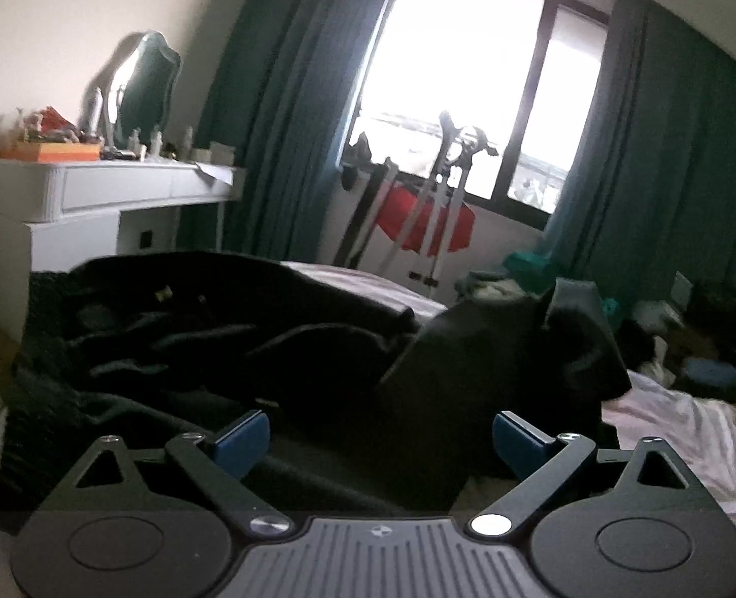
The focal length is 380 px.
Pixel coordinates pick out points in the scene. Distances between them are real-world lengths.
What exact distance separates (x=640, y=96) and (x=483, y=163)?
968 mm

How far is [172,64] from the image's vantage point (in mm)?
1295

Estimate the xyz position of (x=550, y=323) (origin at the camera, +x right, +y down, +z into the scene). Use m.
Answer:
(0.187, 0.023, 0.358)

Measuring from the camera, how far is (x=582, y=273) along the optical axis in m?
1.625

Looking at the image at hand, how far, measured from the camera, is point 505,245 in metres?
1.762

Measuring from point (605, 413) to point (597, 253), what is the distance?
4.341ft

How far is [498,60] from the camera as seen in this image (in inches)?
66.31

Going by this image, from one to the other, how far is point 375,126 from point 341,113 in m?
0.319

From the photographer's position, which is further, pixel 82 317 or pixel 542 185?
pixel 542 185

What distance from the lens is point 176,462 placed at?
0.077 meters

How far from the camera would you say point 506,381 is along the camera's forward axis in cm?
32.7

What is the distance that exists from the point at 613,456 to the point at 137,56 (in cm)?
174.7

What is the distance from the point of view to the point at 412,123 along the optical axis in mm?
1889

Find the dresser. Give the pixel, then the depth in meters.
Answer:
(125,194), 1.012 meters

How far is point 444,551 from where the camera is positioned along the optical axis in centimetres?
5.0

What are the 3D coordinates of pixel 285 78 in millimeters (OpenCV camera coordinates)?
(-430, -1133, 1670)

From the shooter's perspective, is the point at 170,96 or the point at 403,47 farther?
the point at 403,47

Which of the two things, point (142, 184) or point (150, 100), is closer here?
point (142, 184)
